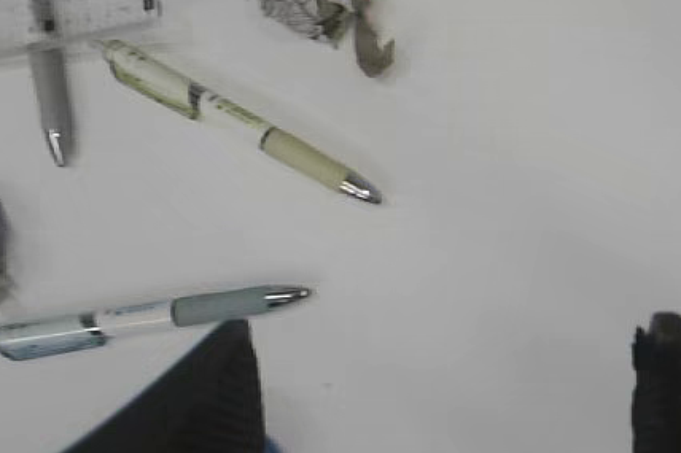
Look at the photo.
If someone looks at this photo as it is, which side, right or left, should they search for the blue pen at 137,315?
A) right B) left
B)
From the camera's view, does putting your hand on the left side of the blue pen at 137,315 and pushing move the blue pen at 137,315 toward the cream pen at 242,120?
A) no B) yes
B)
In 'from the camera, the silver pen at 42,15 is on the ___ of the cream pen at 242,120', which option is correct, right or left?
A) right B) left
B)
